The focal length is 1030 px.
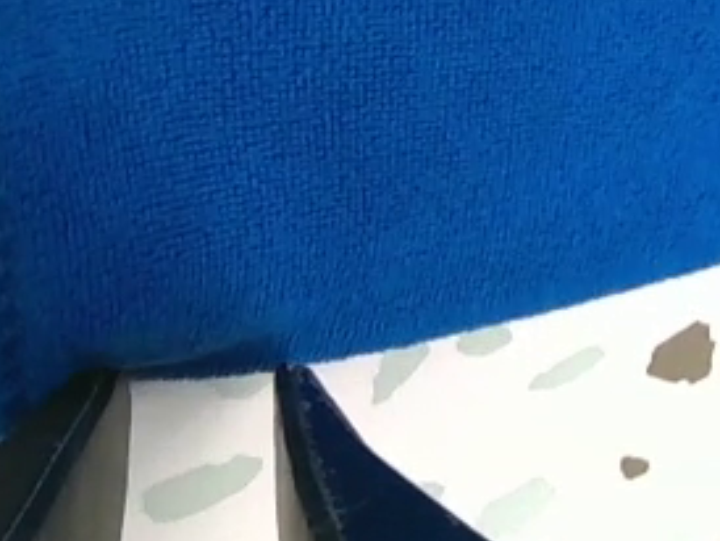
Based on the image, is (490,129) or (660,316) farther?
(660,316)

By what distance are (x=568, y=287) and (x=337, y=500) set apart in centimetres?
9.1

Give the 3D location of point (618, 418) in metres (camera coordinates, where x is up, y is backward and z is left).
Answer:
(-0.030, -0.218, -0.052)

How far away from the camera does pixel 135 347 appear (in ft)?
0.464

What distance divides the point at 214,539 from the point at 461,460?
0.050 m

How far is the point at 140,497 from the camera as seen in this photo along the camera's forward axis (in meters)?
0.169

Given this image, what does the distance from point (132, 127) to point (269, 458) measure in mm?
75

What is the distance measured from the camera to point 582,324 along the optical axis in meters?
0.197

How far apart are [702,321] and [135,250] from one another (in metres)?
0.128

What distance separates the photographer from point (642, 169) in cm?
16.5

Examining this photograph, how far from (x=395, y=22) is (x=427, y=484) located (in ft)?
0.331

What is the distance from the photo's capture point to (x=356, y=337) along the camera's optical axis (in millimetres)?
160

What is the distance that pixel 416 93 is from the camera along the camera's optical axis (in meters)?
0.139

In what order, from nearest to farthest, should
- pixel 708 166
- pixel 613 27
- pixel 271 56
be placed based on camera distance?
pixel 271 56 → pixel 613 27 → pixel 708 166

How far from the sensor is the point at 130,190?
0.128m

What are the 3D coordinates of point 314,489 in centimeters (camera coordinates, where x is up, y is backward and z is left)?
(-2.0, -9.7, 0.4)

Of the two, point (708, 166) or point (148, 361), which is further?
point (708, 166)

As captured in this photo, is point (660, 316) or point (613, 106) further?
point (660, 316)

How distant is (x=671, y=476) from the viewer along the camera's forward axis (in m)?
0.238

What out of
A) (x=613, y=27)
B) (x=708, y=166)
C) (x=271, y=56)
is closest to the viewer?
(x=271, y=56)

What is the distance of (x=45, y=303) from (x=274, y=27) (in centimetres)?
4.6

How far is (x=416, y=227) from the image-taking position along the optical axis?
0.497 ft

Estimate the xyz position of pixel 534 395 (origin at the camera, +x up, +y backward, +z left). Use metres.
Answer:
(-0.024, -0.201, -0.033)
